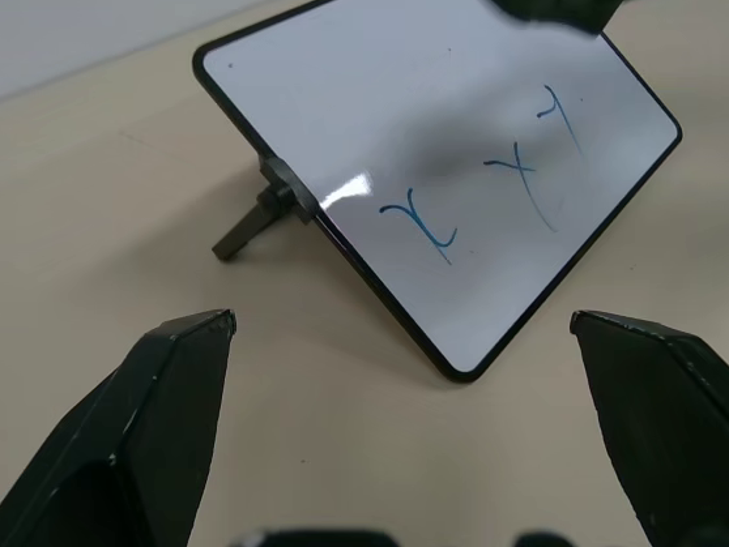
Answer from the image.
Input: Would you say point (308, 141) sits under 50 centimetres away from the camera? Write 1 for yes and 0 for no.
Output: 1
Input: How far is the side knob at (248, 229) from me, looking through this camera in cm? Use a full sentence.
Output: The photo places the side knob at (248, 229) at a depth of 25.2 centimetres.
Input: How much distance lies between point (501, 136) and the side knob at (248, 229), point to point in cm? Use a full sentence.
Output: In the real scene, point (501, 136) and the side knob at (248, 229) are separated by 14.9 centimetres, point to point.
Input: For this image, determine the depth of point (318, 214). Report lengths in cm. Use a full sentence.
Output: The distance from the camera to point (318, 214) is 22.8 centimetres.
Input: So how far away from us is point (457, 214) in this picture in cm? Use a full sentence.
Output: Point (457, 214) is at a depth of 26.2 centimetres.
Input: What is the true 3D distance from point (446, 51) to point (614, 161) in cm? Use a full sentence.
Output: The straight-line distance between point (446, 51) and point (614, 161) is 13.0 centimetres.
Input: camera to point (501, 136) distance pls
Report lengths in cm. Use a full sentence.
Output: Point (501, 136) has a depth from the camera of 29.1 centimetres.
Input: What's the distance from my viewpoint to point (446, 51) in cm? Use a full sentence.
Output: The depth of point (446, 51) is 29.2 centimetres.
